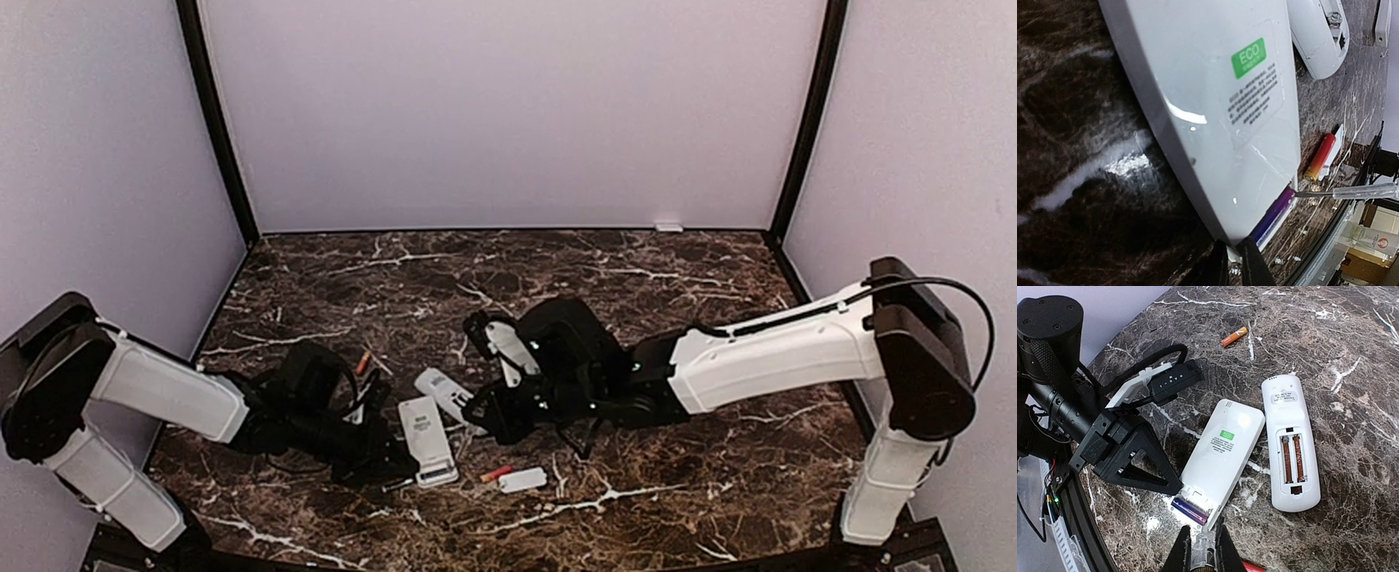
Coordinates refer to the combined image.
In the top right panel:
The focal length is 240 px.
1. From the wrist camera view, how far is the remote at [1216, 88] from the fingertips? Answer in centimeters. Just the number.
7.3
